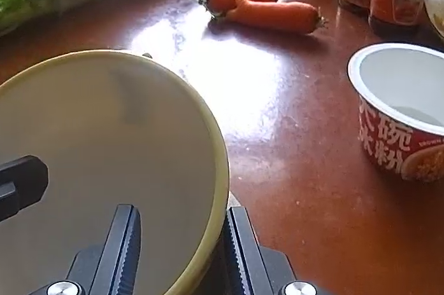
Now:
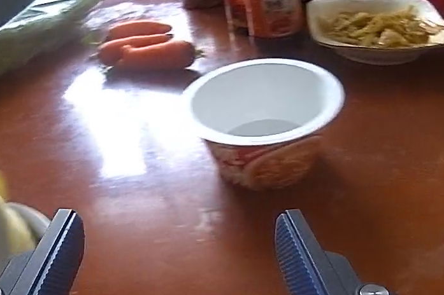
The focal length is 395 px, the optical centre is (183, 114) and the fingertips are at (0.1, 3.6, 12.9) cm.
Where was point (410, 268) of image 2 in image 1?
out of view
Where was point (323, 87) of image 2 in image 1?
out of view
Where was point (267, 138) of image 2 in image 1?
[438, 129]
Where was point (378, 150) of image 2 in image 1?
out of view
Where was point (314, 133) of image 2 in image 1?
out of view
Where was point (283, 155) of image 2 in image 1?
out of view
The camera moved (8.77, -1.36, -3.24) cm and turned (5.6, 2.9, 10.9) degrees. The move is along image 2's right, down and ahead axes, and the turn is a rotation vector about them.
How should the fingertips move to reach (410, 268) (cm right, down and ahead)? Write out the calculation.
Same point in image 1: out of view, so can't triangulate
Estimated depth: about 17.8 cm
Right of the camera: about 12.4 cm
Down from the camera: about 8.5 cm
Offset = (right, down, depth) - fingertips = (12.4, 8.5, 17.8) - (0.1, 3.6, 12.9) = (12.3, 4.9, 4.9) cm
Between the fingers? no
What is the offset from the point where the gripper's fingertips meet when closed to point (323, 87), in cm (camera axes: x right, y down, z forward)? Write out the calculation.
Same point in image 1: out of view, so can't triangulate
Estimated depth: about 25.8 cm
Right of the camera: about 9.5 cm
Down from the camera: about -1.9 cm
Offset = (right, down, depth) - fingertips = (9.5, -1.9, 25.8) - (0.1, 3.6, 12.9) = (9.4, -5.5, 12.9) cm
Between the fingers? no
